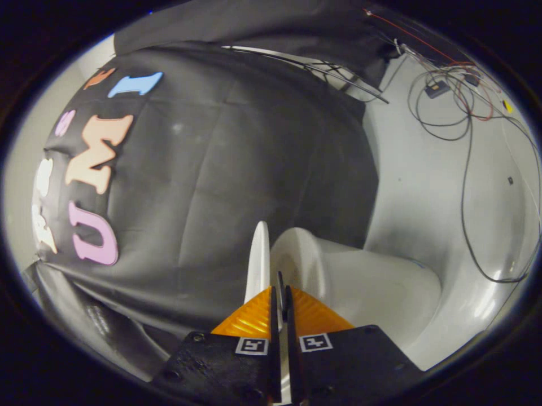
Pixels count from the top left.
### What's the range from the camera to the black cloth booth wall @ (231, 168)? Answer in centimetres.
It's about 44.4 cm away.

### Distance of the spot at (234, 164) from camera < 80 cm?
yes

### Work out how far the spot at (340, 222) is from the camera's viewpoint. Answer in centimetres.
49.3 cm, roughly.

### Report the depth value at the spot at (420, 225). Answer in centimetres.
Maybe 31.3 cm.

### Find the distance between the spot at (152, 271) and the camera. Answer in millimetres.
It's roughly 453 mm from the lens.

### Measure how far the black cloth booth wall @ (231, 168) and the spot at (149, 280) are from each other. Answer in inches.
That's roughly 19.8 in.

